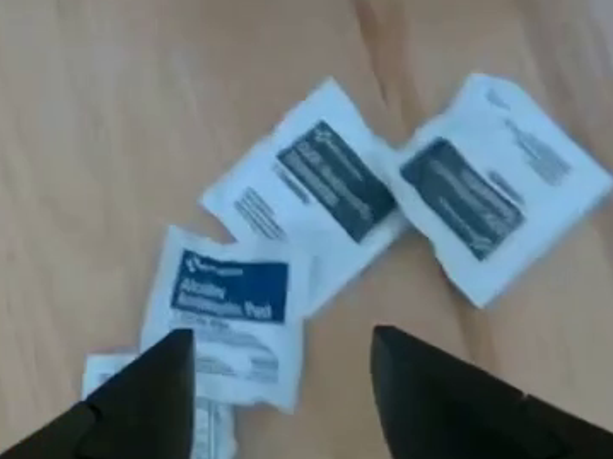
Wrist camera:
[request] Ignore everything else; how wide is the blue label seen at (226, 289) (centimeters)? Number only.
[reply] 1.7
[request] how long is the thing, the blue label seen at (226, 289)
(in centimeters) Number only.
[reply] 3.3
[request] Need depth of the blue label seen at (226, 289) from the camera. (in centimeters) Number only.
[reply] 16.5
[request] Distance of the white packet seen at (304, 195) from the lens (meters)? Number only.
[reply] 0.166
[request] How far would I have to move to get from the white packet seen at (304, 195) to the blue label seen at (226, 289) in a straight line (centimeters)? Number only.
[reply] 3.7
